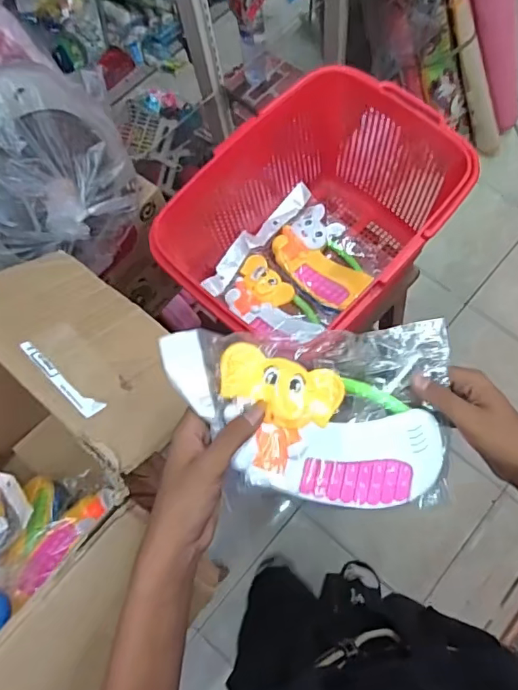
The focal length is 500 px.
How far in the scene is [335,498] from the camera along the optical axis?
403 mm

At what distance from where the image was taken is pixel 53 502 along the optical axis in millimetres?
694

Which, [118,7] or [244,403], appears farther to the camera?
[118,7]

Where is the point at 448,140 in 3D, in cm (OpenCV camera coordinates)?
(24.9, -26.8, 64.6)

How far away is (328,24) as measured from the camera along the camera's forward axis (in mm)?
1405

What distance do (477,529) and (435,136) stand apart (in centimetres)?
102.6

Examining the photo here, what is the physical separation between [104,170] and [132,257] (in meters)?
0.200

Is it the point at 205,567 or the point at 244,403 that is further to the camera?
the point at 205,567

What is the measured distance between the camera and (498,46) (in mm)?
1364

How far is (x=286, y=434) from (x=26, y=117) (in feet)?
1.550

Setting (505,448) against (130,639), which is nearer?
(130,639)

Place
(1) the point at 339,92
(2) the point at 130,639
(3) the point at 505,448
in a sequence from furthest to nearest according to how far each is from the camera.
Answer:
(1) the point at 339,92, (3) the point at 505,448, (2) the point at 130,639

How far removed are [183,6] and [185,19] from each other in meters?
0.025

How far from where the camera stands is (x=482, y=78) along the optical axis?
4.672ft

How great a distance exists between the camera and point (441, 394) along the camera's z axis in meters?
0.406

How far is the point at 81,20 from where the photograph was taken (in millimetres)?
1060

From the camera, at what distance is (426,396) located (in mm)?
410

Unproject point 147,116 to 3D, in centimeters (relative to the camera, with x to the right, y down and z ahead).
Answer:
(-29.3, -60.5, 138.3)

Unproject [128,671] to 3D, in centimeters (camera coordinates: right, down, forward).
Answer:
(-8.7, 22.1, 34.5)

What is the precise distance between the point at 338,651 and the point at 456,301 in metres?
1.224

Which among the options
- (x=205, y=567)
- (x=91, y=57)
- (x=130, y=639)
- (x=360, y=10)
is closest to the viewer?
(x=130, y=639)

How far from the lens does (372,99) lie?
0.714 meters

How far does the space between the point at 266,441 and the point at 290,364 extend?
0.064m
